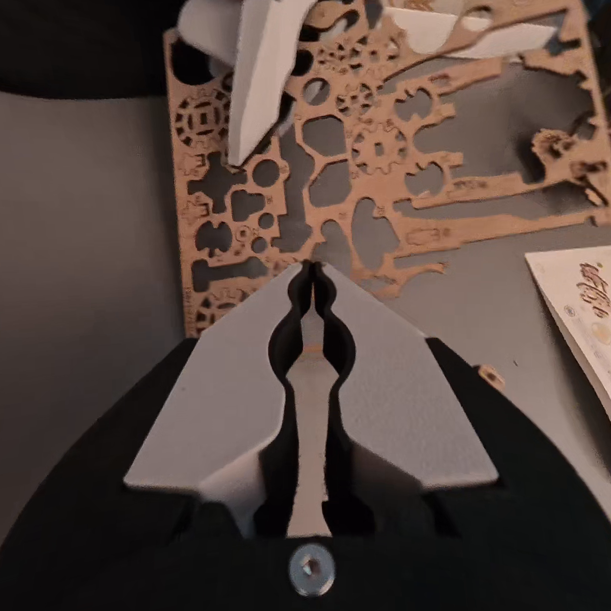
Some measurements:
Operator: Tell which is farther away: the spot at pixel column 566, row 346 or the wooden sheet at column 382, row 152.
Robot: the spot at pixel column 566, row 346
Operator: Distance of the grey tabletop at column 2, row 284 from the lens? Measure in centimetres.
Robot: 17.1 centimeters
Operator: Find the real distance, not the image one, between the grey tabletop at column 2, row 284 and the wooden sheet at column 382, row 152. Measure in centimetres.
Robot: 17.0 centimeters
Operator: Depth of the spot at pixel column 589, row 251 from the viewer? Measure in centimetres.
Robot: 28.1 centimeters
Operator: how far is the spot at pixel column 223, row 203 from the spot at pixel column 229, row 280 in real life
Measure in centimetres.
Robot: 3.6 centimeters
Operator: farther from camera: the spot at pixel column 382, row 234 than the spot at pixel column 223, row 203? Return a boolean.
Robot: true
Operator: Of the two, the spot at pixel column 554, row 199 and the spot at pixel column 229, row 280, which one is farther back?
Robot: the spot at pixel column 554, row 199
